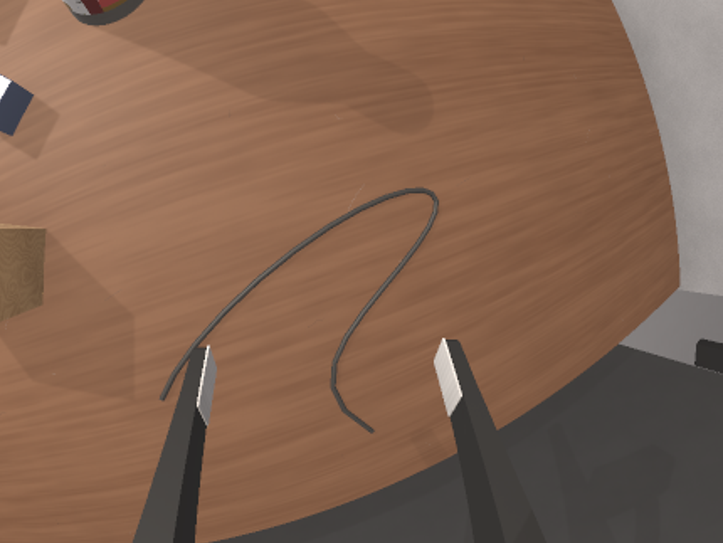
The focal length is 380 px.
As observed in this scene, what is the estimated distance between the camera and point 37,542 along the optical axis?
17.5 cm

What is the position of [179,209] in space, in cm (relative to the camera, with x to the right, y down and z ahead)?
(-10.1, -3.4, 19.4)

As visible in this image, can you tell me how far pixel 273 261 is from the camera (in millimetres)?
214

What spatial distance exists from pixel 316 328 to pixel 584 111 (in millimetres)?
293

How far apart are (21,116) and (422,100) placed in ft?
0.860

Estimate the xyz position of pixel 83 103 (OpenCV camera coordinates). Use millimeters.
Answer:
(-162, -99, 167)

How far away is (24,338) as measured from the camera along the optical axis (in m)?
0.169

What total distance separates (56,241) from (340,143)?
0.599 ft

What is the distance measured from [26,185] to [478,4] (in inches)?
13.71

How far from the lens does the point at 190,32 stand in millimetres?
182

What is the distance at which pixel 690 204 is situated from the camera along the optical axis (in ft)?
1.092

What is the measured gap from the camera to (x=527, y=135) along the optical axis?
0.263m

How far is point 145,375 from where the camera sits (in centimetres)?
19.7

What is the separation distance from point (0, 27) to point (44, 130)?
10.1cm

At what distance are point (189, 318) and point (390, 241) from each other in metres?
0.129

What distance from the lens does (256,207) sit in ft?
0.681

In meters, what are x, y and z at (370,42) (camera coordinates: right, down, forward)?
(0.010, -0.148, 0.218)

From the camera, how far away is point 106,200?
0.180m
